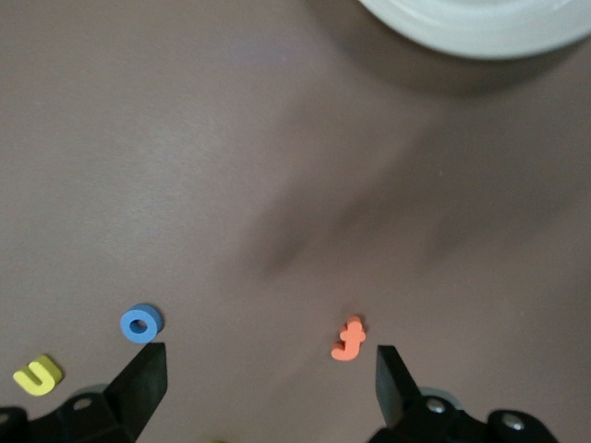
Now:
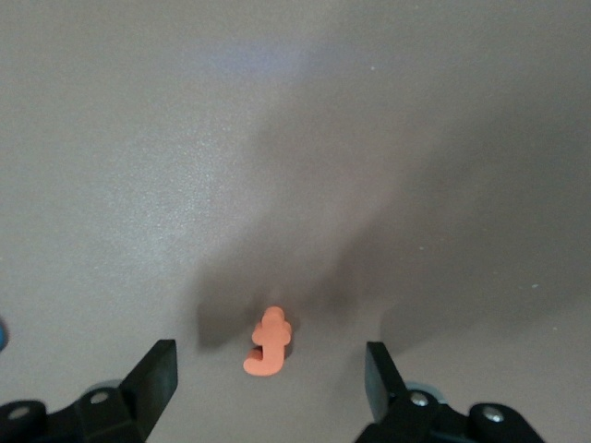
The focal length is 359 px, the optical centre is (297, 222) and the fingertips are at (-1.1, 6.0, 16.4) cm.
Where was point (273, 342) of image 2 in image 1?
[354, 339]
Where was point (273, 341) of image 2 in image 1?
[354, 338]
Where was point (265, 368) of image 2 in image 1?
[347, 355]
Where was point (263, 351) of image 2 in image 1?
[345, 344]
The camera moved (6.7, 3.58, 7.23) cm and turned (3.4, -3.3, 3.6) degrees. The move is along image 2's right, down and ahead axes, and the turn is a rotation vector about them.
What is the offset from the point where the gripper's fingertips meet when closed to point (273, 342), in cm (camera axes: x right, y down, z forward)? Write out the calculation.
Same point in image 1: (354, 339)
Lens distortion: small
With the camera's turn undone = (354, 339) rotated by (-3.4, 3.3, -3.6) degrees = (385, 360)
Disparity in x = 385 - 273 = 112 px
Pixels from centre = 385 - 297 = 88 px
Depth = (focal length * move right - pixels from centre * move ahead) / disparity = (359 * 6.7 - 88 * 7.23) / 112 = (2405.3 - 636.24) / 112 = 1769.06 / 112 = 15.8 cm
Right of the camera = (x - centre x) * depth / focal length = (273 - 297) * 15.8 / 359 = -1.1 cm
Down from the camera = (y - centre y) * depth / focal length = (342 - 222) * 15.8 / 359 = 5.3 cm
From the fingertips = (right, down, depth) - fingertips = (-1.1, 5.3, 15.8) - (-1.1, 6.0, 16.4) = (0.0, -0.7, -0.6) cm
Between the fingers? yes
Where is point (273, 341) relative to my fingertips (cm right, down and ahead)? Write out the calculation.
Same point in image 1: (354, 338)
Lens distortion: small
With the camera's turn undone = (354, 338) rotated by (-3.4, 3.3, -3.6) degrees = (385, 359)
Disparity in x = 385 - 273 = 112 px
Pixels from centre = 385 - 297 = 88 px
Depth = (focal length * move right - pixels from centre * move ahead) / disparity = (359 * 6.7 - 88 * 7.23) / 112 = (2405.3 - 636.24) / 112 = 1769.06 / 112 = 15.8 cm
Right of the camera = (x - centre x) * depth / focal length = (273 - 297) * 15.8 / 359 = -1.1 cm
Down from the camera = (y - centre y) * depth / focal length = (341 - 222) * 15.8 / 359 = 5.2 cm
From the fingertips = (right, down, depth) - fingertips = (-1.1, 5.2, 15.8) - (-1.1, 6.0, 16.4) = (0.0, -0.8, -0.6) cm
Between the fingers? yes
